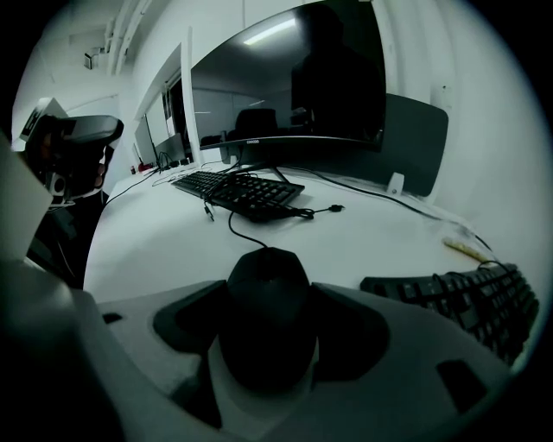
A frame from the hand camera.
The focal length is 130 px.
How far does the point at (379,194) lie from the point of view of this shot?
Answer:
0.25 meters
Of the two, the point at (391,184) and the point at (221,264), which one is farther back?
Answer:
The point at (391,184)
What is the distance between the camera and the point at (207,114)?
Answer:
0.37 meters
